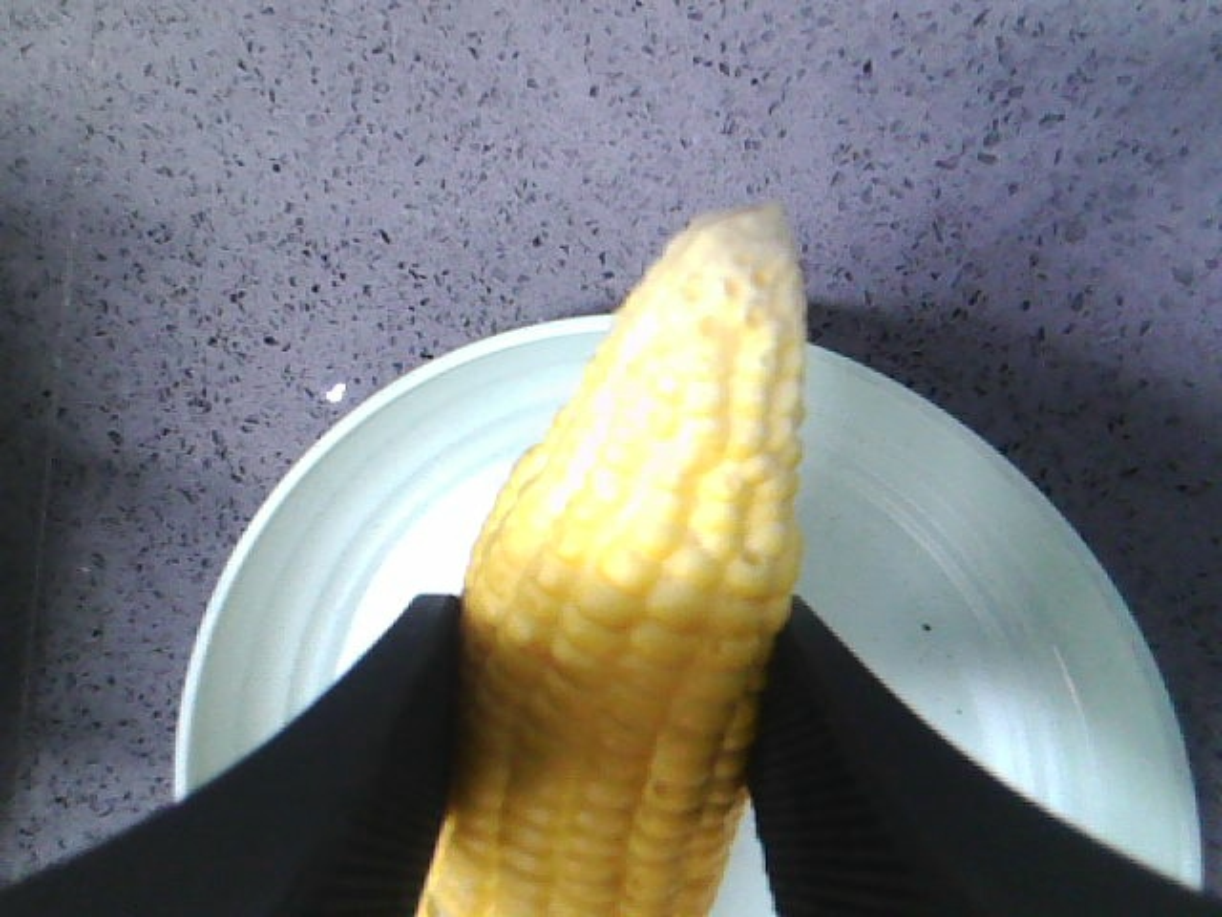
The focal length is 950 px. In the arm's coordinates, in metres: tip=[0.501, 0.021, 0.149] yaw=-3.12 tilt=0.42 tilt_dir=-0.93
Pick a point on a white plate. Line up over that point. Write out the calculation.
White plate: at (944, 568)
Spot straight below the gripper: (613, 668)
Error right in the image ~ 0.046 m
Error up in the image ~ 0.004 m
Image right, in the arm's axes = (cos(yaw), sin(yaw)) = (cos(-3.12), sin(-3.12)) = (-1.000, -0.022)
Image up, in the arm's axes = (-sin(yaw), cos(yaw)) = (0.022, -1.000)
Move = error right * image right + error up * image up = 0.046 * (-1.000, -0.022) + 0.004 * (0.022, -1.000) = (-0.046, -0.005) m
Target = tip + move = (0.501, 0.021) + (-0.046, -0.005) = (0.455, 0.016) m
Distance to move = sqrt((-0.046)**2 + (-0.005)**2) = 0.046 m
Lined up before moving (within 0.02 m)? 0.046 >= 0.02, so no
